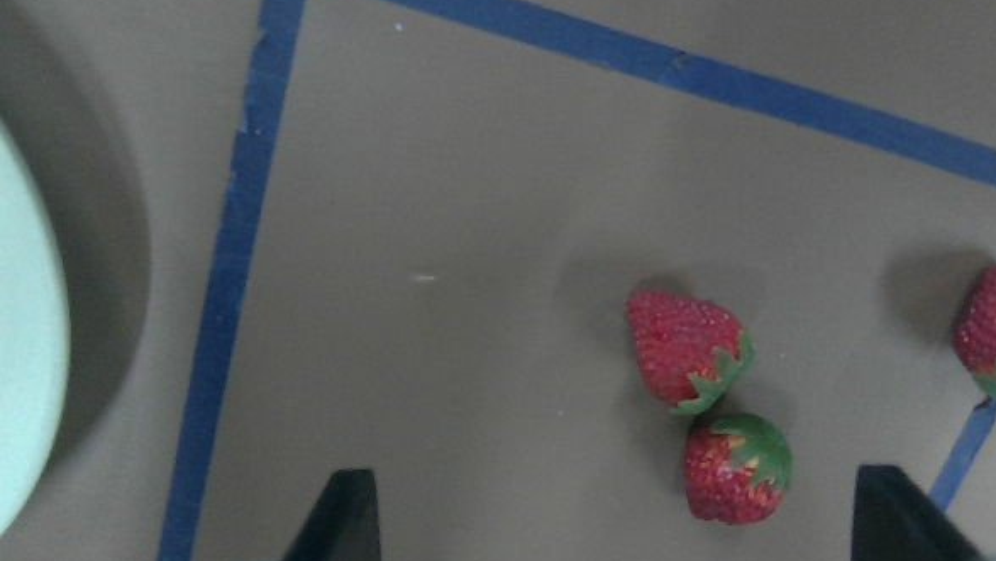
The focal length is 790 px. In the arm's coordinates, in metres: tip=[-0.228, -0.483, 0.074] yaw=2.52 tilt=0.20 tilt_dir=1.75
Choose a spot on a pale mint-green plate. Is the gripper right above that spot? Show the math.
Pale mint-green plate: pixel (31, 275)
Going straight down, the gripper lands at: (561, 340)
Gap right in the picture ≈ -0.129 m
Gap up in the picture ≈ 0.034 m
Picture right, in the arm's axes = (cos(yaw), sin(yaw)) = (cos(2.52), sin(2.52)) = (-0.813, 0.582)
Picture up, in the arm's axes = (-sin(yaw), cos(yaw)) = (-0.582, -0.813)
Move = gap right * picture right + gap up * picture up = -0.129 * (-0.813, 0.582) + 0.034 * (-0.582, -0.813) = (0.085, -0.103) m
Goal = tip + move = (-0.228, -0.483) + (0.085, -0.103) = (-0.143, -0.586) m
Length of the move = sqrt(0.085^2 + (-0.103)^2) = 0.134 m
Lined up (within 0.02 m)? 0.134 >= 0.02, so no
